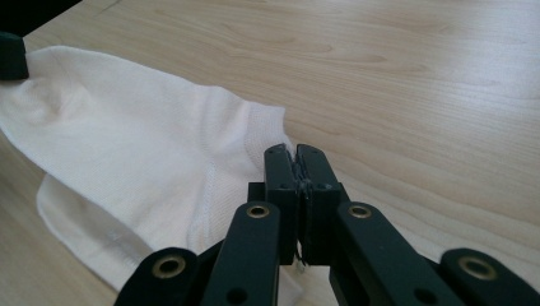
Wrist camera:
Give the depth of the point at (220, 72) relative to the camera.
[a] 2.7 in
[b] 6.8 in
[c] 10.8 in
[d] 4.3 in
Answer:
c
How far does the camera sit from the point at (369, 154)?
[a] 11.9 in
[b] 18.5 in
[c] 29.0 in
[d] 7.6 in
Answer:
d
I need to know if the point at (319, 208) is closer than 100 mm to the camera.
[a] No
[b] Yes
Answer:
b
